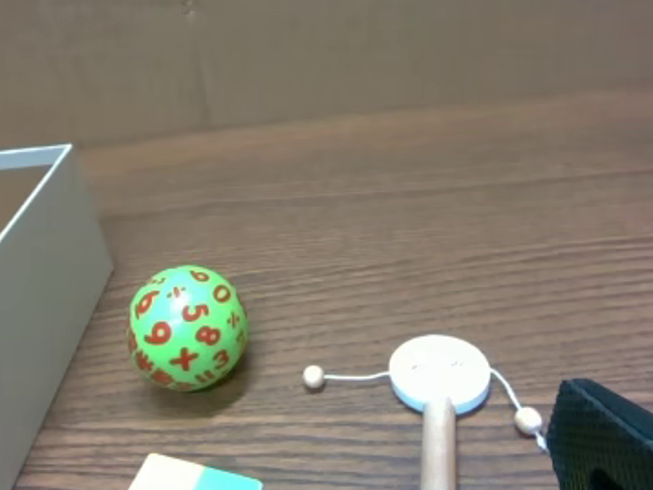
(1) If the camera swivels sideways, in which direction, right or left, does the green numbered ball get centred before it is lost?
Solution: left
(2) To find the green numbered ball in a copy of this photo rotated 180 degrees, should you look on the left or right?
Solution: right
